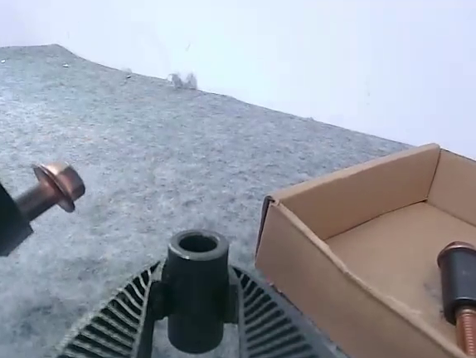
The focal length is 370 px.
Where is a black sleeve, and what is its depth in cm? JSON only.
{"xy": [197, 287], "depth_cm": 10.4}
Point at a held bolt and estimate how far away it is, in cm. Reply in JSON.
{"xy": [58, 187], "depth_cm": 12.4}
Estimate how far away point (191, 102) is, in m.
0.432
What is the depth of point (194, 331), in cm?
11.1
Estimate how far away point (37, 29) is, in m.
0.616
